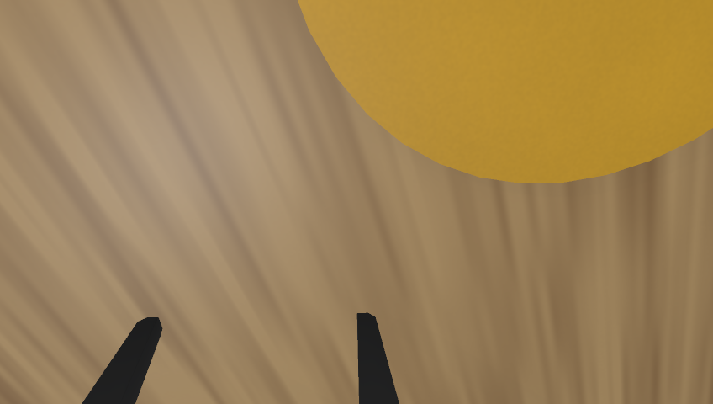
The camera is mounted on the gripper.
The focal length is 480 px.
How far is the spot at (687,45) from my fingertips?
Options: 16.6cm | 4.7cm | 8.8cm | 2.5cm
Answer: 8.8cm
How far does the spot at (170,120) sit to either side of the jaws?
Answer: 1.1cm to the left
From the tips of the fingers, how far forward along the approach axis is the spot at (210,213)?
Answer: 0.6cm
